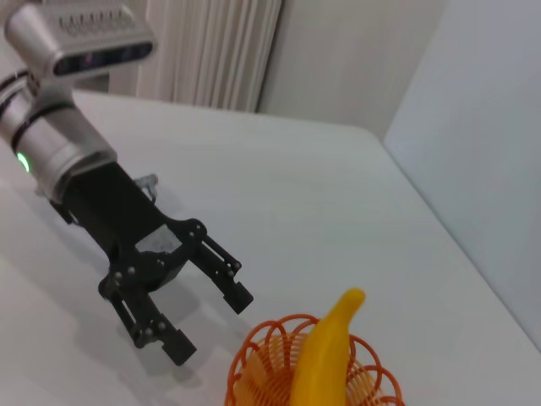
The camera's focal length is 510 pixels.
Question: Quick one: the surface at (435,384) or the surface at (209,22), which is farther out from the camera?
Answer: The surface at (209,22)

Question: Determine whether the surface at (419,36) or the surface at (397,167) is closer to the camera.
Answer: The surface at (397,167)

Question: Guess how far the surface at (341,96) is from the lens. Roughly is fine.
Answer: 1.34 m

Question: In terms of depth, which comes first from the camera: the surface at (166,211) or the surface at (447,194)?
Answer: The surface at (166,211)

